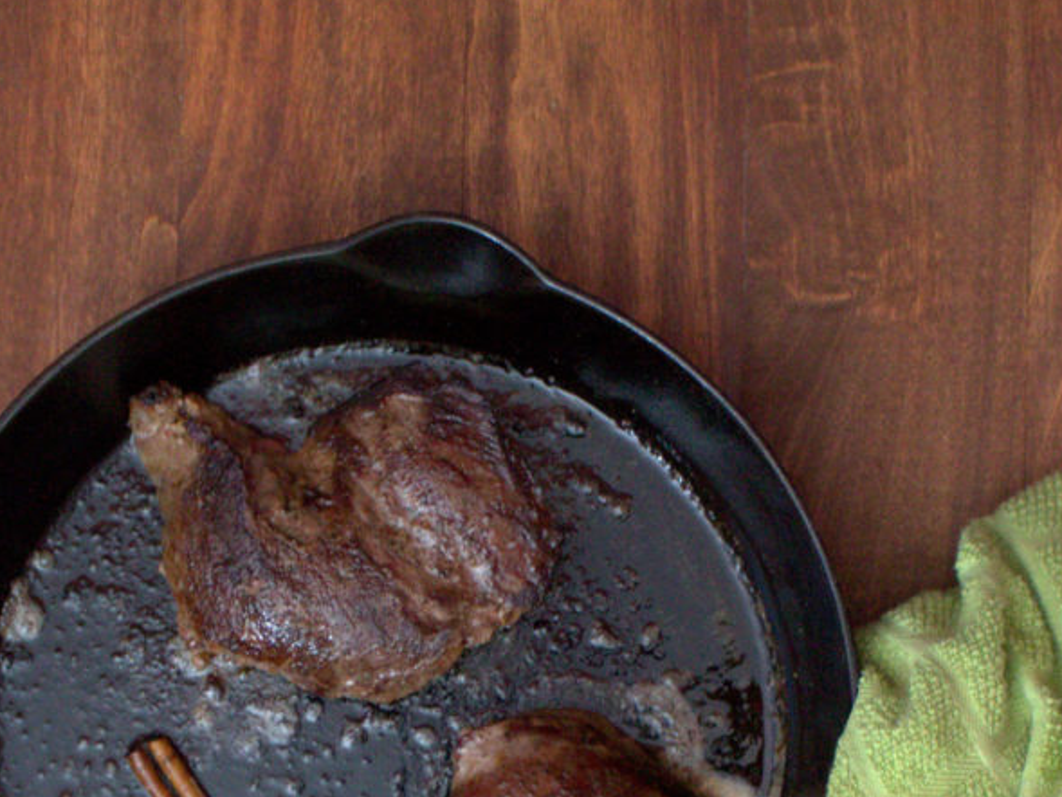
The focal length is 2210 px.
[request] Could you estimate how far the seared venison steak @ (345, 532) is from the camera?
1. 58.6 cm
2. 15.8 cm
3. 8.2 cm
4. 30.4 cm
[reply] 1. 58.6 cm
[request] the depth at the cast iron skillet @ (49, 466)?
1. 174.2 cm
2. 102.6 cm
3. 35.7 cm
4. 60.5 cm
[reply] 4. 60.5 cm
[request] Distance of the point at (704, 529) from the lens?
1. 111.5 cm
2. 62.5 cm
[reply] 2. 62.5 cm
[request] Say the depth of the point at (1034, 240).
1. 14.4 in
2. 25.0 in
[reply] 2. 25.0 in
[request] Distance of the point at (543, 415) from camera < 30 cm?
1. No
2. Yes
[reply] 1. No
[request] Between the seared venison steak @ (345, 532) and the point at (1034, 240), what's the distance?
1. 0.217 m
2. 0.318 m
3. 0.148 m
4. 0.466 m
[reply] 1. 0.217 m
